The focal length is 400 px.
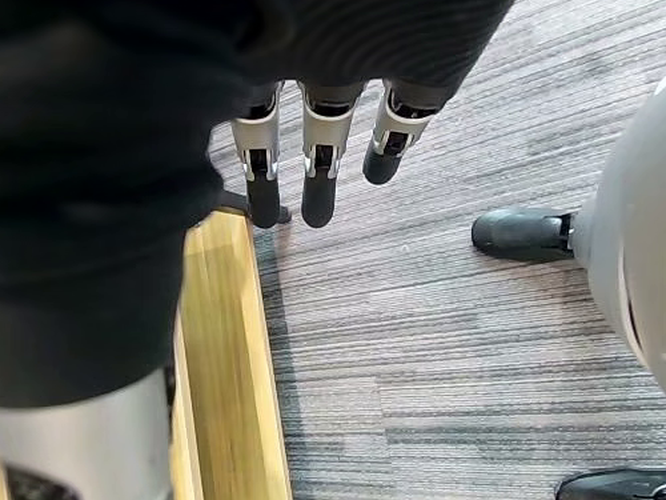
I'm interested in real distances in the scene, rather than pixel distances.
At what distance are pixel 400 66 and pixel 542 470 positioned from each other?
0.60 metres

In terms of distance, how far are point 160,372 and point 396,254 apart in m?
0.55

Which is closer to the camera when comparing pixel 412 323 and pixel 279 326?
pixel 412 323

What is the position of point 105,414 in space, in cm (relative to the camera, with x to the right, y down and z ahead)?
(-3.1, 2.2, 5.2)

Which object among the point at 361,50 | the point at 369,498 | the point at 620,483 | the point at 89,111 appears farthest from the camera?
the point at 369,498

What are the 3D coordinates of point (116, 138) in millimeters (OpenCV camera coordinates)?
(-24, -12, 42)

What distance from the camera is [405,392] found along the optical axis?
0.59 m

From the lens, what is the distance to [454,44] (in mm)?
72

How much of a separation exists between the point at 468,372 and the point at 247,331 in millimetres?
307

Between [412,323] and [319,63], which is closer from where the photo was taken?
[319,63]

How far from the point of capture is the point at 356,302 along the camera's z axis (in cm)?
61.8

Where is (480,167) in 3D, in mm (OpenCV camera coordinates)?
(193, -110, 552)

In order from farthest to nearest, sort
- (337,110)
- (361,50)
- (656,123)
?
1. (656,123)
2. (337,110)
3. (361,50)

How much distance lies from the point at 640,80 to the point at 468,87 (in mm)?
184

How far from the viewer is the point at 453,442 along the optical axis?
56.5 cm

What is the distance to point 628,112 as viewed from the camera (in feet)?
1.61

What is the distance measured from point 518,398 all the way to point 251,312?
36.7cm

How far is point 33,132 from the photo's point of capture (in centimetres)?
3.7

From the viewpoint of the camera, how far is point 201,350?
59.7cm

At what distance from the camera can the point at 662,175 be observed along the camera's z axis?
159mm

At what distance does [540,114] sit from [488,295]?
0.777 ft

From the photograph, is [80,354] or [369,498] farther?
[369,498]

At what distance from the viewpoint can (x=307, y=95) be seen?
111 mm
